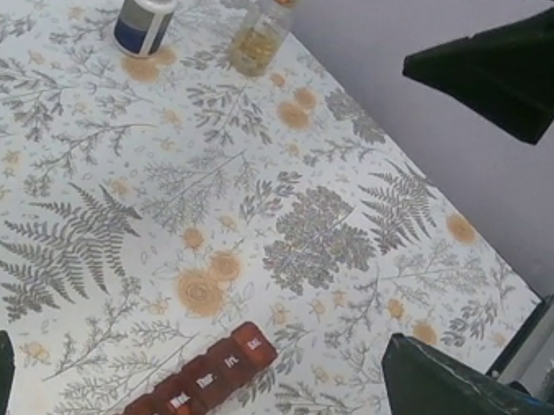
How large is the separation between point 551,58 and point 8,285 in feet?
1.26

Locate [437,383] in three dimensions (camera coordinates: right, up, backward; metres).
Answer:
(0.029, -0.032, -0.119)

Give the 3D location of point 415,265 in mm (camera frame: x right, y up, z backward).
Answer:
(147, -64, -705)

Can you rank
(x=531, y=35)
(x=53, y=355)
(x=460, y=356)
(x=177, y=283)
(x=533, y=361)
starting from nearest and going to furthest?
(x=531, y=35) < (x=53, y=355) < (x=177, y=283) < (x=460, y=356) < (x=533, y=361)

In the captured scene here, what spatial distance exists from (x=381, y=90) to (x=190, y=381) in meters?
0.50

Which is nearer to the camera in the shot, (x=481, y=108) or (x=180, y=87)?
(x=481, y=108)

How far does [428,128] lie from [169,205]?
379mm

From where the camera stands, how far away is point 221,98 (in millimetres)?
710

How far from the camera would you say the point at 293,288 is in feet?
1.98

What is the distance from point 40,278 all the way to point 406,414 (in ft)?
1.35

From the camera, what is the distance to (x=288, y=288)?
60.2cm

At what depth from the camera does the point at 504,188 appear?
0.80 m

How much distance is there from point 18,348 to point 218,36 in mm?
459

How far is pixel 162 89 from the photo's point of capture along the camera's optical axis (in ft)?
2.21

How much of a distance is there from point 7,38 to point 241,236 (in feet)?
0.97

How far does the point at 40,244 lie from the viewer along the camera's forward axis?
50.3cm

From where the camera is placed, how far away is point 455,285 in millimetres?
717

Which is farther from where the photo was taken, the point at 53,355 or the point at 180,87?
the point at 180,87

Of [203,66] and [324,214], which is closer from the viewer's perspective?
[324,214]

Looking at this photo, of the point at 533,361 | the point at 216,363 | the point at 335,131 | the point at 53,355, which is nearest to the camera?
the point at 53,355

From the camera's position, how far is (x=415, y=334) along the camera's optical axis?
64.6 centimetres

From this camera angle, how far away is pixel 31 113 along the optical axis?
1.887 ft

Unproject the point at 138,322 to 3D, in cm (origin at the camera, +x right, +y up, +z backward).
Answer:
(-11.2, -9.3, -50.5)
